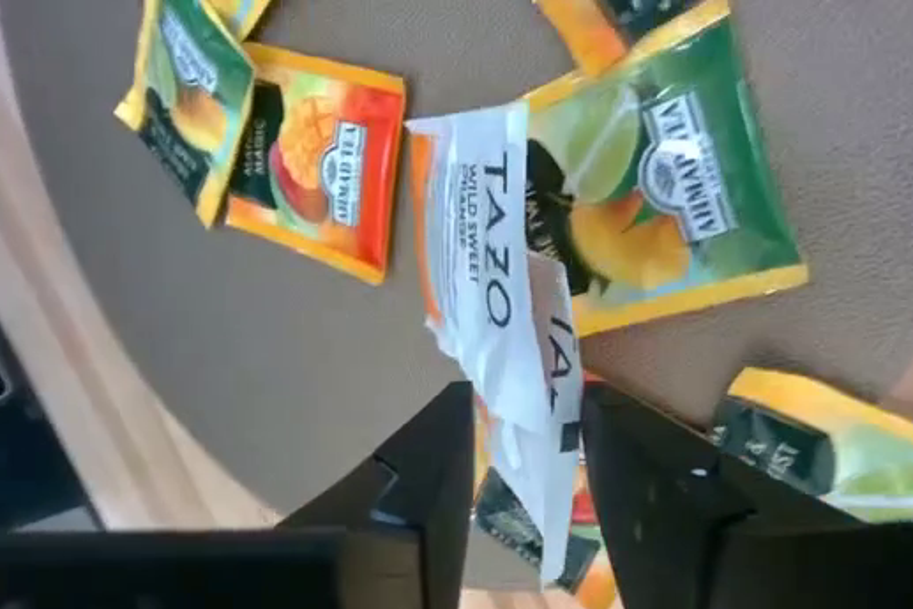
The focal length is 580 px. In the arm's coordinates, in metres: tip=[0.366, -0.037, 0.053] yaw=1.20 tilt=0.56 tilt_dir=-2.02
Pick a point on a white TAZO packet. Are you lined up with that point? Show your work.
White TAZO packet: at (493, 288)
Where the gripper would land: (539, 413)
Error right in the image ≈ -0.012 m
Error up in the image ≈ 0.022 m
Image right, in the arm's axes = (cos(yaw), sin(yaw)) = (cos(1.20), sin(1.20)) = (0.362, 0.932)
Image up, in the arm's axes = (-sin(yaw), cos(yaw)) = (-0.932, 0.362)
Move = error right × image right + error up × image up = -0.012 × (0.362, 0.932) + 0.022 × (-0.932, 0.362) = (-0.025, -0.003) m
New position = tip + move = (0.366, -0.037) + (-0.025, -0.003) = (0.341, -0.040) m
Length of the move = √((-0.025)² + (-0.003)²) = 0.025 m
Lined up (within 0.02 m)? 0.025 ≥ 0.02, so no
